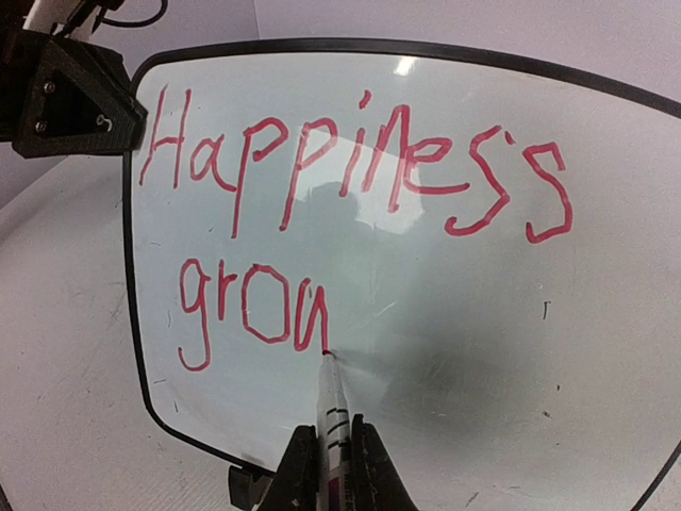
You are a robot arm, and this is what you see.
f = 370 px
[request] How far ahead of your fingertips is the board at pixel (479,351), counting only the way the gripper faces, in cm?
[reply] 3.5 centimeters
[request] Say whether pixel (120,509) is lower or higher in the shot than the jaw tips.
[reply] Lower
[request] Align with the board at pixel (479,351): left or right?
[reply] Right
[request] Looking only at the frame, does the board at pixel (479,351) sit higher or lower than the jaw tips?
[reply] Higher
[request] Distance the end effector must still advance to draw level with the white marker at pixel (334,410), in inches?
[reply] 0.3 inches
